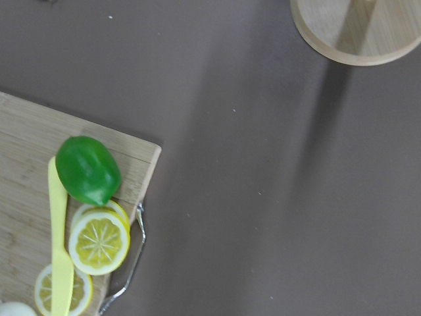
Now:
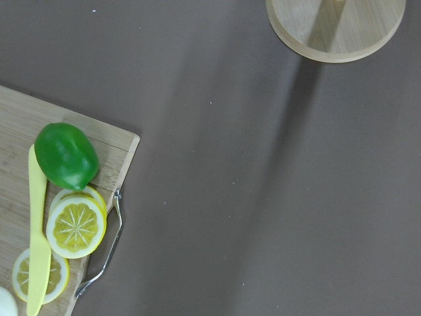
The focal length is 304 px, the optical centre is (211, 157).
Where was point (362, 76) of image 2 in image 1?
[394, 79]
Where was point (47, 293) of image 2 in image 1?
[71, 310]
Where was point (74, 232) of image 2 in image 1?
[97, 248]
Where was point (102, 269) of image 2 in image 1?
[125, 284]
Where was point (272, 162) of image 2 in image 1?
[299, 172]
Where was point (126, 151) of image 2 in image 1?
[148, 162]
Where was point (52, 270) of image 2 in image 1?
[75, 286]
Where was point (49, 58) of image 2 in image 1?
[65, 67]
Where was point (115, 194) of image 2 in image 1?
[137, 207]
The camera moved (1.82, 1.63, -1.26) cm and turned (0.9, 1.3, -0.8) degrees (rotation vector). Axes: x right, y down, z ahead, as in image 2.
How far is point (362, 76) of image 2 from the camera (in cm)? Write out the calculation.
Same point in image 1: (394, 79)
Lens distortion: small
With the camera's turn undone = (394, 79) rotated by (-0.9, -1.3, 0.8) degrees = (385, 88)
Disparity in x = 385 - 362 = 23 px
Pixels from centre = 385 - 211 = 174 px
Depth = (focal length · move right - pixels from centre · move ahead) / disparity = (304 · 1.82 - 174 · (-1.26)) / 23 = (553.28 - (-219.24)) / 23 = 772.52 / 23 = 33.6 cm
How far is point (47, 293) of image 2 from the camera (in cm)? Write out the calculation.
Same point in image 1: (71, 310)
Lens distortion: small
With the camera's turn undone = (71, 310) rotated by (-0.9, -1.3, 0.8) degrees = (59, 316)
Disparity in y = 316 - 293 = 23 px
Pixels from centre = 316 - 157 = 159 px
Depth = (focal length · move down - pixels from centre · move ahead) / disparity = (304 · 1.63 - 159 · (-1.26)) / 23 = (495.52 - (-200.34)) / 23 = 695.86 / 23 = 30.3 cm
